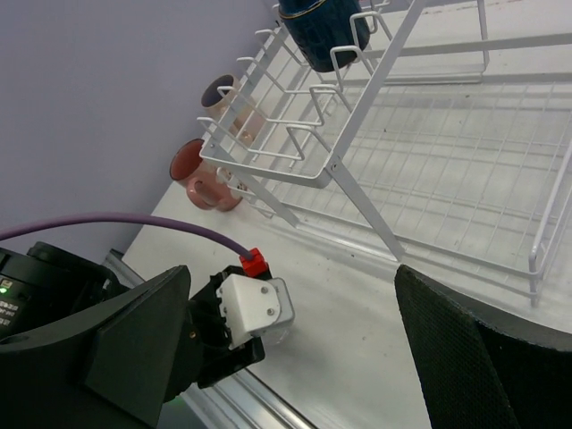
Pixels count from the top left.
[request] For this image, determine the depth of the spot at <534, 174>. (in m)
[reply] Its depth is about 0.409m.
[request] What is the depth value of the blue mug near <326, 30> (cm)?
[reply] Estimated at 29.2cm.
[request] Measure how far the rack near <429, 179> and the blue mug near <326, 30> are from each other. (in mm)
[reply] 264mm or so.
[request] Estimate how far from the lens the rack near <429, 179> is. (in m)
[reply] Somewhere near 0.478m.
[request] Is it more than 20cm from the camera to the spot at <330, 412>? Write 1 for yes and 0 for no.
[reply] 1
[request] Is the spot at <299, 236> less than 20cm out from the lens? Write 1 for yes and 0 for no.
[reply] 0
